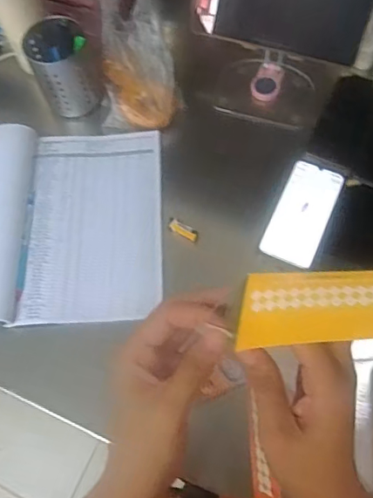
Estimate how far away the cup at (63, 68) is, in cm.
77.7
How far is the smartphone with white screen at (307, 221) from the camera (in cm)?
70.9
